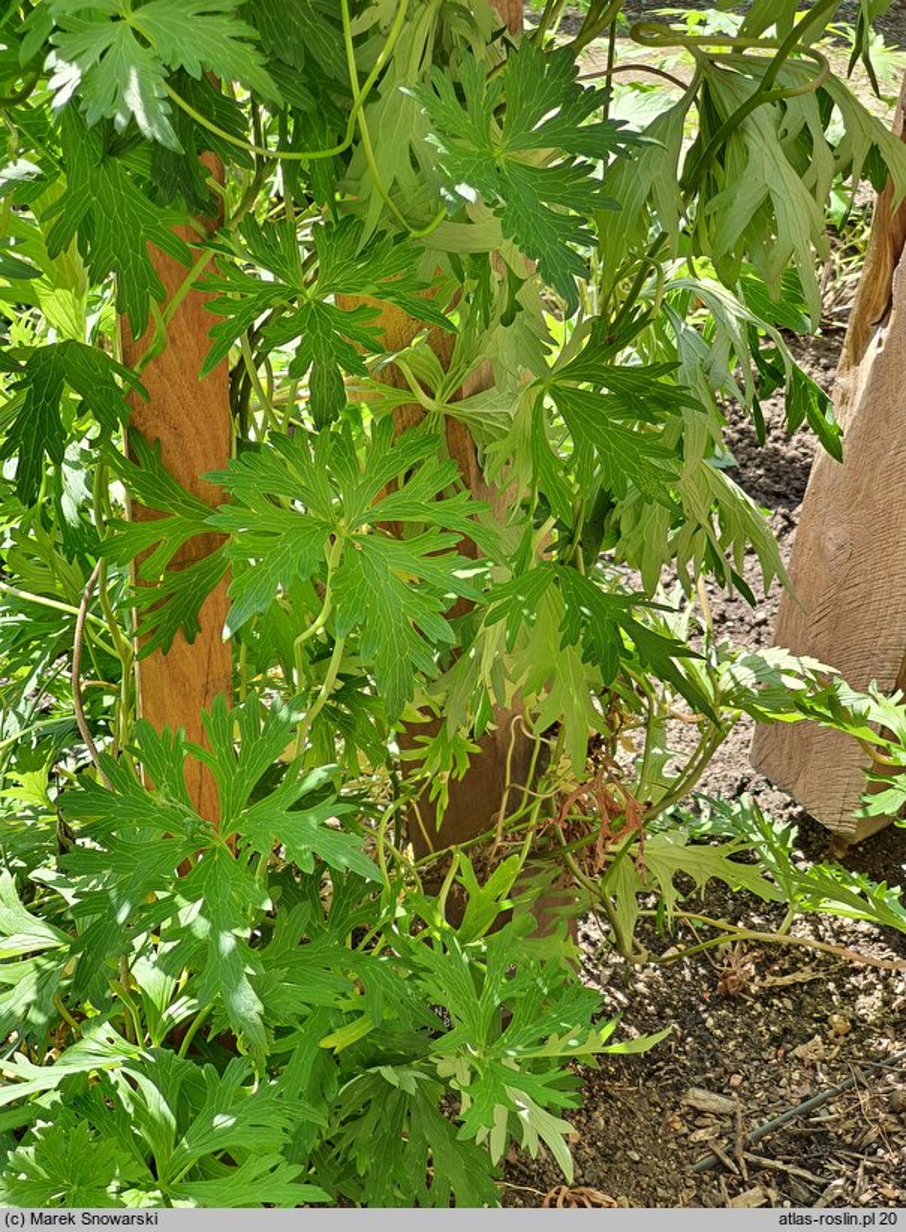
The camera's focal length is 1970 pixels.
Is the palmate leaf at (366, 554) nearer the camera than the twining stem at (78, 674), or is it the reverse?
The palmate leaf
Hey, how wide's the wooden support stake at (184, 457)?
Around 0.06 m
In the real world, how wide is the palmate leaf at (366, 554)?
Around 0.15 m
